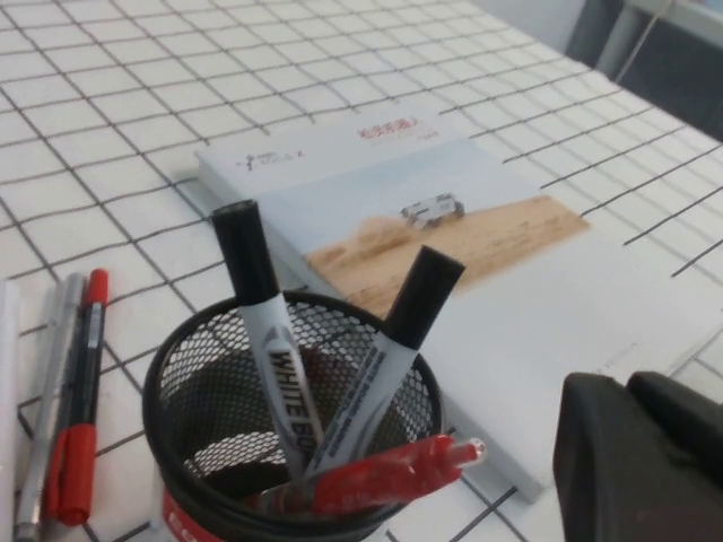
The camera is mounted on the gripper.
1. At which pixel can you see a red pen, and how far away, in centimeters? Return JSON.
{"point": [373, 478], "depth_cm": 17.4}
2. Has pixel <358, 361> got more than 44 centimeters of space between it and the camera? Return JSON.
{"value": false}
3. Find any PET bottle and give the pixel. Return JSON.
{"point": null}
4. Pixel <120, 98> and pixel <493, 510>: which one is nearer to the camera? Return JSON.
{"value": "pixel <493, 510>"}
